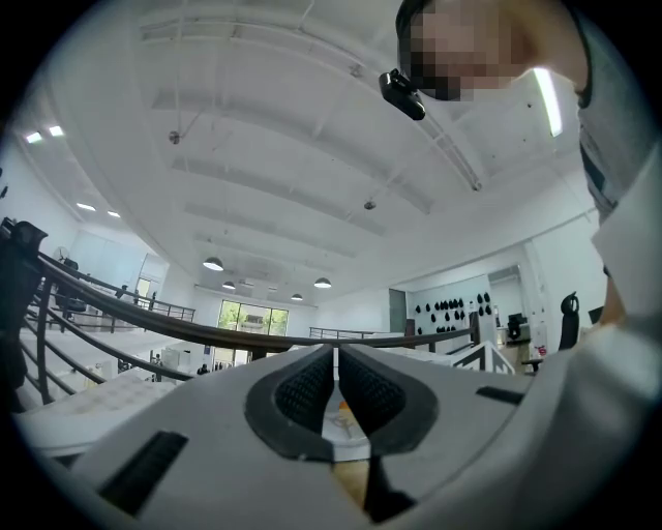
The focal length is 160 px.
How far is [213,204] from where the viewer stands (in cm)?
340.3

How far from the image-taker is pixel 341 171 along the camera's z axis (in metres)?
2.66

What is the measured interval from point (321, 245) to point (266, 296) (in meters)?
3.39

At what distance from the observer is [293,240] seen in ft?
15.43

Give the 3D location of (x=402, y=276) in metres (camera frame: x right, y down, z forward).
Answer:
(1.813, 0.331, 3.862)

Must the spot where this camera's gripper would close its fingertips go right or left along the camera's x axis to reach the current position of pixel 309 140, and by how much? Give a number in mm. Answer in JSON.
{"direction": "left", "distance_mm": 372}

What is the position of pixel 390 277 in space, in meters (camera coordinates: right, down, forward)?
(1.605, 0.386, 4.225)

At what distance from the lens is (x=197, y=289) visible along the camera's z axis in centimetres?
535.7

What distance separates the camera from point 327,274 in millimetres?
6702

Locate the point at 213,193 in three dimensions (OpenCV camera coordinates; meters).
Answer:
(-2.906, -1.734, 3.069)

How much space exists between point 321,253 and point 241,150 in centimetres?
376.9

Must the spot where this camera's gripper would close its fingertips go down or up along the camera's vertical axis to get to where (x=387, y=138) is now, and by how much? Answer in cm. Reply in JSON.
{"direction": "up", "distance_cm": 199.3}

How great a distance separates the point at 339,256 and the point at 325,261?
2.143 ft

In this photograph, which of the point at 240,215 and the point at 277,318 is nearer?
the point at 240,215

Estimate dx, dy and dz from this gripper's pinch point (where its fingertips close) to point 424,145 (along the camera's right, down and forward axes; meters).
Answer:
(1.429, -1.924, 1.791)

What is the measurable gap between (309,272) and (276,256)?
171.5 centimetres

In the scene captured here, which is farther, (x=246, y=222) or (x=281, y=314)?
(x=281, y=314)

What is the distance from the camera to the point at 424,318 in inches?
184.55

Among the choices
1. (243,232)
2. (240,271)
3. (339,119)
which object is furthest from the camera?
(240,271)

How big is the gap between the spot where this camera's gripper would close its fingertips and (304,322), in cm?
698.0

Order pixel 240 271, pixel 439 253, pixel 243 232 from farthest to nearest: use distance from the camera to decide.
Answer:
pixel 240 271 → pixel 243 232 → pixel 439 253

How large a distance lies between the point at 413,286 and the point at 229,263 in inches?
269.48

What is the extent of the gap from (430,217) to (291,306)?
6.03 metres

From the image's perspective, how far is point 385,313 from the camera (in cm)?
444.0

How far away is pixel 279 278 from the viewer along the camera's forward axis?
659.8cm

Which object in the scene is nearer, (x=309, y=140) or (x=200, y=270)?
(x=309, y=140)

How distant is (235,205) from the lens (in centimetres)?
350.0
